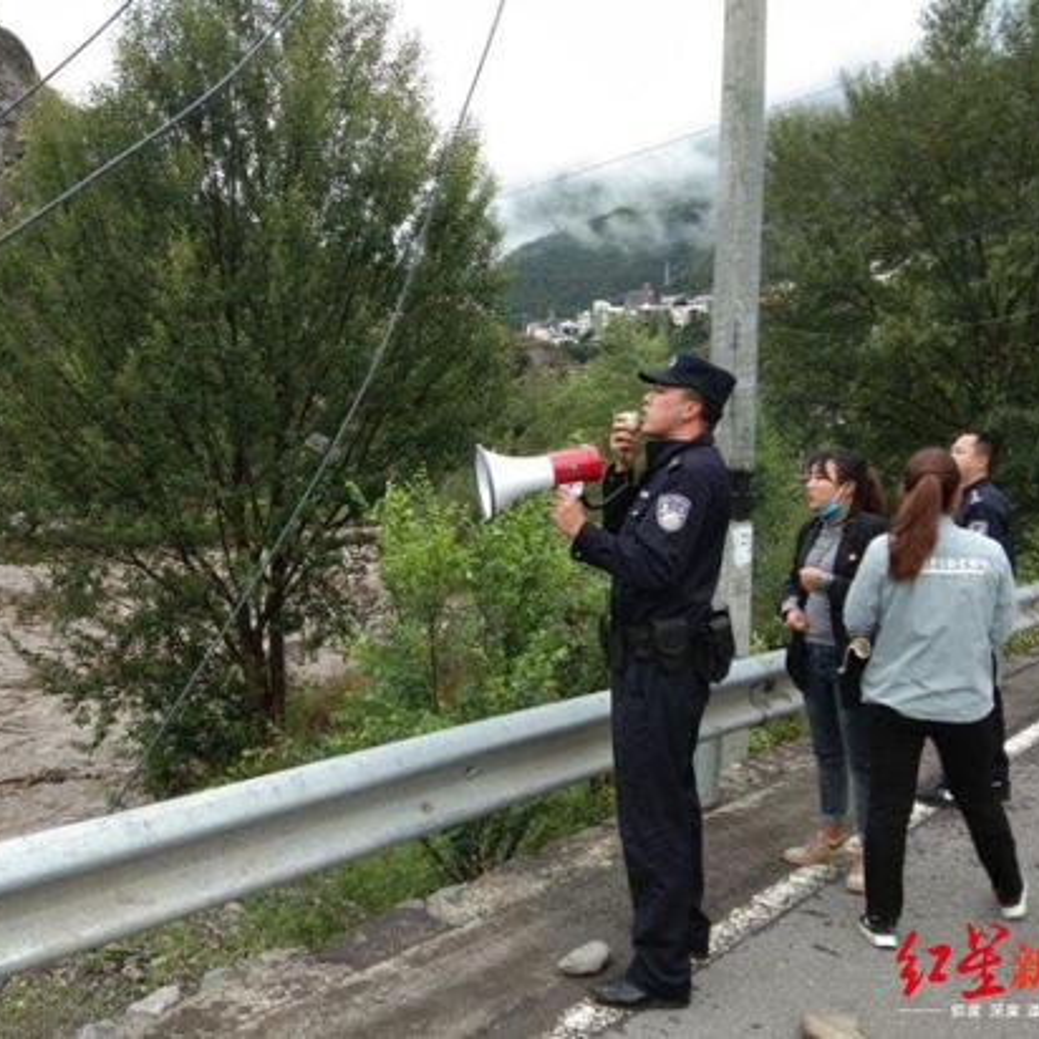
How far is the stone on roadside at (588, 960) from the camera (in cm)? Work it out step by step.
Endpoints: (559, 972), (610, 946)
Physical size ≈ 17.4 cm
Apparent size = √((610 - 559)² + (972 - 946)²) = 57 px
Focal length ≈ 1140 px
Distance from the camera = focal length · physical size / apparent size = 1140 · 17.4 / 57 = 348.0 cm
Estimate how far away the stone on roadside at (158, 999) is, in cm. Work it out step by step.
Endpoints: (127, 1013), (178, 985)
Physical size ≈ 16.8 cm
Apparent size = √((178 - 127)² + (1013 - 985)²) = 58 px
Distance from the camera = focal length · physical size / apparent size = 1140 · 16.8 / 58 = 330.2 cm
